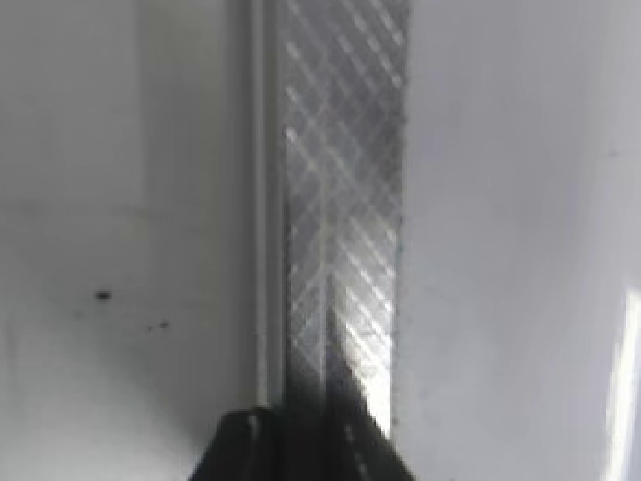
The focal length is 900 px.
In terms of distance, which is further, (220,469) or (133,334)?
(133,334)

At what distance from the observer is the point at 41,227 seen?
4.39 inches

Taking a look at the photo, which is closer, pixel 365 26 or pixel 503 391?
pixel 365 26

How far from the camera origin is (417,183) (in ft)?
0.393

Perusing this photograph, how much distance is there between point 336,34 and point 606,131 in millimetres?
42

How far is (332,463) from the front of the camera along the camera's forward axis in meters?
0.102

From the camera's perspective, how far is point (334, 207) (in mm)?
112

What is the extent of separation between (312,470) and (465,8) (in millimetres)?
62

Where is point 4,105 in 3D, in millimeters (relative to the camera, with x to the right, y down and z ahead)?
(-37, -16, 106)

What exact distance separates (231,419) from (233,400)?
0.013 meters

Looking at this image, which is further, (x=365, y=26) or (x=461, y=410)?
(x=461, y=410)

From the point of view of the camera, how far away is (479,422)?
0.442ft

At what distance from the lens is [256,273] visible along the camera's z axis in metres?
0.119

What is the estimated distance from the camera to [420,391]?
0.130m

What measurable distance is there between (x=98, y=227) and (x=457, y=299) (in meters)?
0.050

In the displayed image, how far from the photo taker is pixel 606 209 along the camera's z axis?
0.423ft

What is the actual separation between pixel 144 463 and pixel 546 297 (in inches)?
2.40

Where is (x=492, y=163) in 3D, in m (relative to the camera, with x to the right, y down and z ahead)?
(0.023, -0.010, 0.122)

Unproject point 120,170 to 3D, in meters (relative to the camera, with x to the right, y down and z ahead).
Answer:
(-0.025, -0.009, 0.112)

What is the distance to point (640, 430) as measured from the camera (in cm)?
14.4

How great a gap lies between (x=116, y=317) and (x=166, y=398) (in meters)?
0.014
